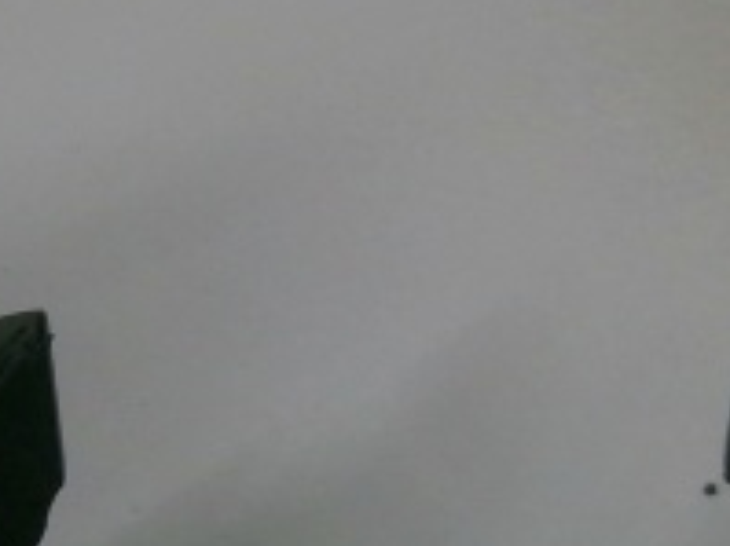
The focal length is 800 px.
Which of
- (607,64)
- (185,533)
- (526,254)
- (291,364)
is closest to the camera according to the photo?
(185,533)

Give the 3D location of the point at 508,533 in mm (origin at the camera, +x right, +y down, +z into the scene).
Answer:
(24, 45, 136)

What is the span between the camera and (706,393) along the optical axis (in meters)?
0.159

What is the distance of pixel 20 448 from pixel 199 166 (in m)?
0.106

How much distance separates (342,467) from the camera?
0.140m

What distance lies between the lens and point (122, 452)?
0.446ft

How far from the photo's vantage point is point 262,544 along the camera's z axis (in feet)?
0.425

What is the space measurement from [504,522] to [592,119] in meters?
0.110

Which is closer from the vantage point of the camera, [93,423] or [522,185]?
[93,423]

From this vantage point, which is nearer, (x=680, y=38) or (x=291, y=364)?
(x=291, y=364)

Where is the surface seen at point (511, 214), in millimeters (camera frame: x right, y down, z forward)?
(32, -13, 181)

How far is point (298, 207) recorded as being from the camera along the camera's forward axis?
0.175m

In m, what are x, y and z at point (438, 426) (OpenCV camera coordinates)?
(0.013, 0.028, 0.147)

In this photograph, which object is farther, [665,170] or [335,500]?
[665,170]

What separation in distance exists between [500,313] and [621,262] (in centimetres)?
3.2

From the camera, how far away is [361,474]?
139 millimetres

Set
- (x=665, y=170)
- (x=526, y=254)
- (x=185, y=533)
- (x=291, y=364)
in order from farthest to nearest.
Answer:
(x=665, y=170) > (x=526, y=254) > (x=291, y=364) > (x=185, y=533)

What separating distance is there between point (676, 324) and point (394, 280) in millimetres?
59

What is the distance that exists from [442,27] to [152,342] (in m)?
0.123

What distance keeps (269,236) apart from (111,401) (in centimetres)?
4.9

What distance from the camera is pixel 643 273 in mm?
175

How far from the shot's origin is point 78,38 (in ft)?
0.656

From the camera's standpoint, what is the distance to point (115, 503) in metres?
0.130
